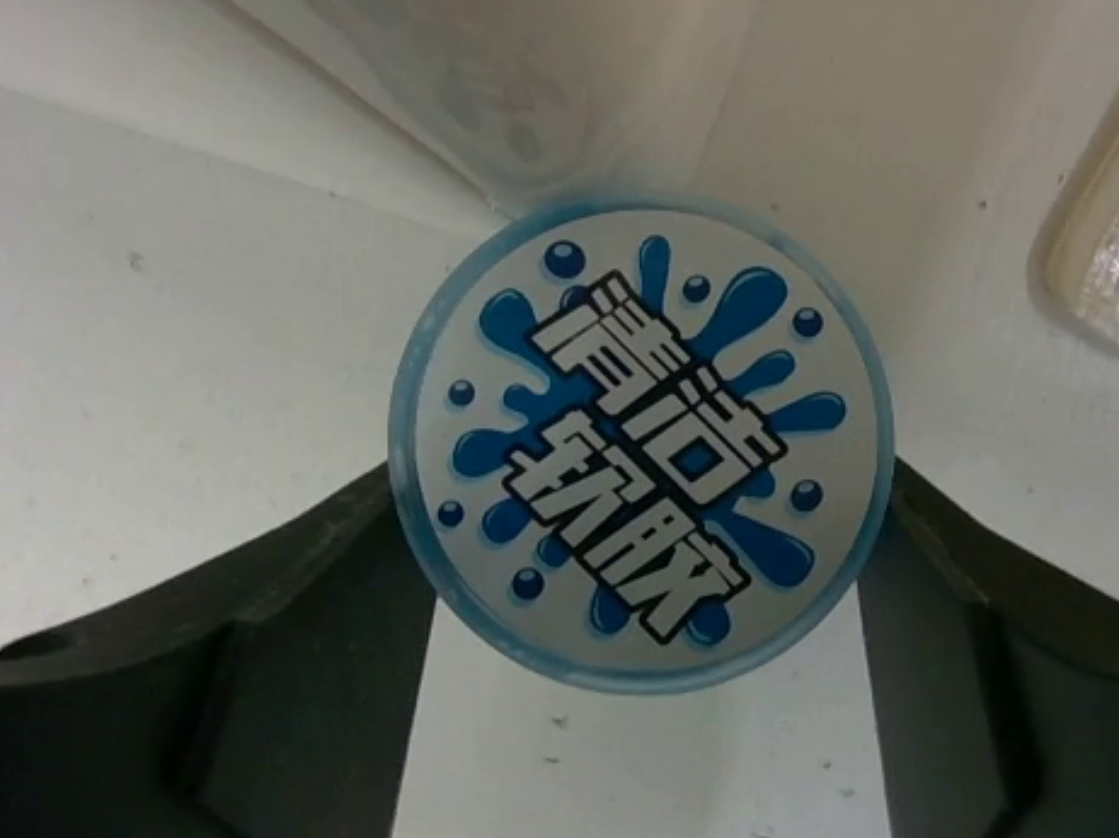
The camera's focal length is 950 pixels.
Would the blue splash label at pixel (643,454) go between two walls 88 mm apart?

yes

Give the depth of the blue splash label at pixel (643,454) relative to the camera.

It's roughly 11.7 cm from the lens.

